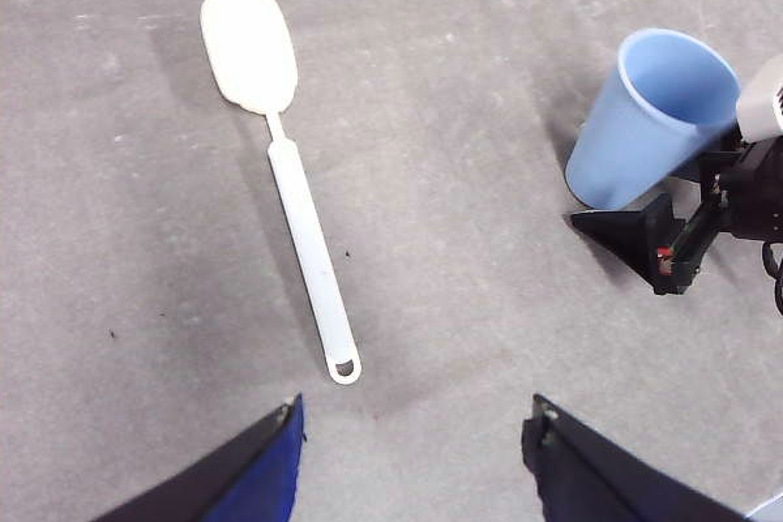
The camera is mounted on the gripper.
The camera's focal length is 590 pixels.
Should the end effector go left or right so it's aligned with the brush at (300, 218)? left
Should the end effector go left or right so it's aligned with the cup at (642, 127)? right
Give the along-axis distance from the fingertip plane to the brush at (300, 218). 26.6 centimeters
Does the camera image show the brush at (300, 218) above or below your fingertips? above
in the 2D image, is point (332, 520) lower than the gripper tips yes
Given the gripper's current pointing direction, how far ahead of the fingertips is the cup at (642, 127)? 27.1 centimeters
